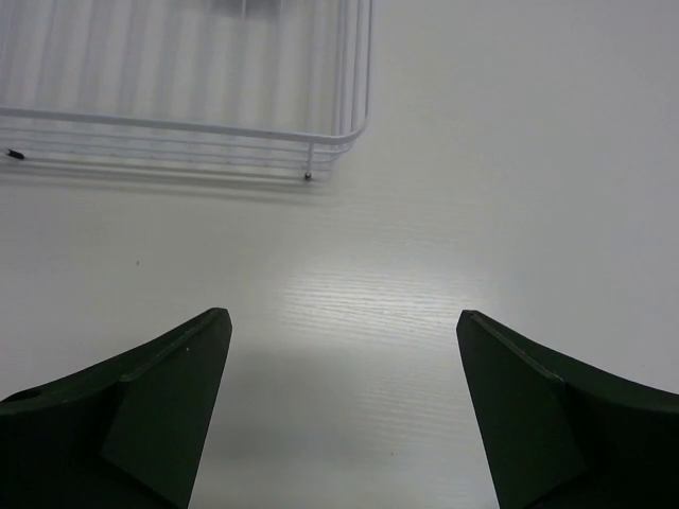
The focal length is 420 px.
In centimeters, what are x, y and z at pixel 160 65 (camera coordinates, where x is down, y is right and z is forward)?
(-16.9, -16.3, 36.0)

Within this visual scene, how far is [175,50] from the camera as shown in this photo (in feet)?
1.20

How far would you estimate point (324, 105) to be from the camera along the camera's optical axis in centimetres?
36.9

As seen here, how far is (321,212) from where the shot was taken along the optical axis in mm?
350

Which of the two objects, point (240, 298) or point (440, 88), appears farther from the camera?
point (440, 88)

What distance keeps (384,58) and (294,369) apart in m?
0.29

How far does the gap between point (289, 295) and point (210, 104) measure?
0.588ft

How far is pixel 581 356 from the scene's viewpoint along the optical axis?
1.148 ft

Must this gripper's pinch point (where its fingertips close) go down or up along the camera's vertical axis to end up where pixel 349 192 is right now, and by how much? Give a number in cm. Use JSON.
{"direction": "up", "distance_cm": 7.9}

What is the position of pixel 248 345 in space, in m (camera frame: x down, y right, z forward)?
(0.067, -0.077, 0.324)

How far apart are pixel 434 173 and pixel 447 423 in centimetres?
20.9

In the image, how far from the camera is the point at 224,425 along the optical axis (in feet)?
1.02

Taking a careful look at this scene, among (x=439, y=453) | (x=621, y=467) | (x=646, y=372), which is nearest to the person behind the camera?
(x=621, y=467)

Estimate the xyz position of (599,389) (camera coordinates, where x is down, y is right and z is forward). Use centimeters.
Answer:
(2.4, 4.6, 7.5)

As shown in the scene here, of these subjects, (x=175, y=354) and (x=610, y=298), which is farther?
(x=610, y=298)

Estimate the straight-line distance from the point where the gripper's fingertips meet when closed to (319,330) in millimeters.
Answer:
188

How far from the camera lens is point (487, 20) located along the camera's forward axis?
1.325 ft

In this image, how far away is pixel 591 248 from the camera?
369 mm

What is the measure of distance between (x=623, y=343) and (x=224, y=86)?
411 millimetres

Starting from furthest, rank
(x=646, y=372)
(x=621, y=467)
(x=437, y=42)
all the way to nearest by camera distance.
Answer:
(x=437, y=42), (x=646, y=372), (x=621, y=467)

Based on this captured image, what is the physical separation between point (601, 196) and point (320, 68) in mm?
281

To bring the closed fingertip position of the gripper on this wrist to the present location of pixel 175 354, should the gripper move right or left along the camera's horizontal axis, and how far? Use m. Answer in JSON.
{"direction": "left", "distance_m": 0.040}

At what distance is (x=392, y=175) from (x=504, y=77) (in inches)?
5.97

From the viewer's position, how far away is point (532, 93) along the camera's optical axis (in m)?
0.39

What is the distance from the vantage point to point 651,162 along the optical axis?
393mm

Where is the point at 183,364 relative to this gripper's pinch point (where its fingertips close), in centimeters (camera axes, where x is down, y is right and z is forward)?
(0.6, -4.0, -4.0)

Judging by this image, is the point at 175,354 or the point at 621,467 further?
the point at 175,354
